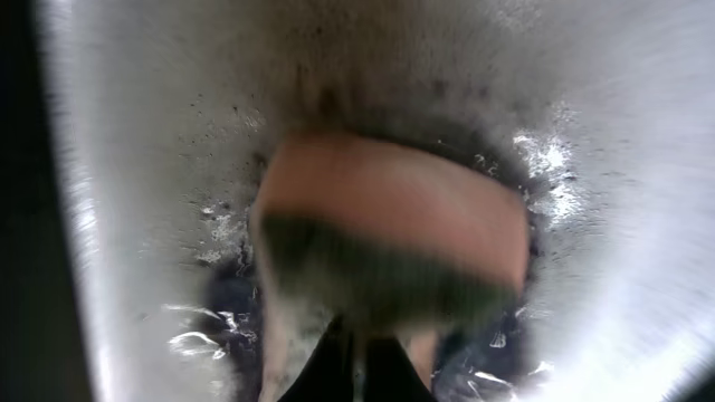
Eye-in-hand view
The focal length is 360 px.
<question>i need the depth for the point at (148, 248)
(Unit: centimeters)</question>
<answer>9.6 cm</answer>
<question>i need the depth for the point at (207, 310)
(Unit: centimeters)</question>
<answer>10.6 cm</answer>
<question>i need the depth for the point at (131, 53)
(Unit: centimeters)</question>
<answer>7.3 cm</answer>
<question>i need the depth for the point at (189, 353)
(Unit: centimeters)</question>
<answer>11.6 cm</answer>
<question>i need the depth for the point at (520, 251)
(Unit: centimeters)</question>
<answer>8.4 cm</answer>
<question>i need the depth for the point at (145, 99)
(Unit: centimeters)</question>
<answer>7.7 cm</answer>
